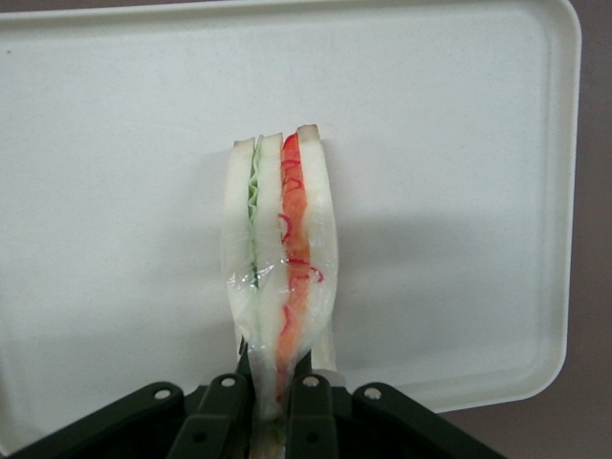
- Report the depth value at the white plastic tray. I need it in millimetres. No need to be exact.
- 231 millimetres or so.
